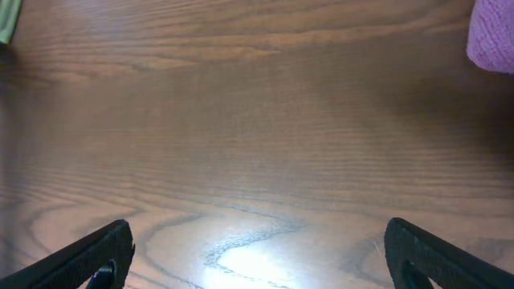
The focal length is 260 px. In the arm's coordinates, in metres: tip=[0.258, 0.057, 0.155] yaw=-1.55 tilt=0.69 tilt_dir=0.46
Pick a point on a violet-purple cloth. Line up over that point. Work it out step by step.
Violet-purple cloth: at (491, 25)
Going straight down, the gripper lands at: (312, 209)
Gap right in the picture ≈ 0.148 m
Gap up in the picture ≈ 0.147 m
Picture right, in the arm's axes = (cos(yaw), sin(yaw)) = (cos(-1.55), sin(-1.55)) = (0.021, -1.000)
Picture up, in the arm's axes = (-sin(yaw), cos(yaw)) = (1.000, 0.021)
Move = gap right × picture right + gap up × picture up = 0.148 × (0.021, -1.000) + 0.147 × (1.000, 0.021) = (0.150, -0.145) m
Goal = tip + move = (0.258, 0.057) + (0.150, -0.145) = (0.408, -0.088) m
Length of the move = √(0.150² + (-0.145)²) = 0.209 m
Lined up before moving (within 0.02 m)? 0.209 ≥ 0.02, so no
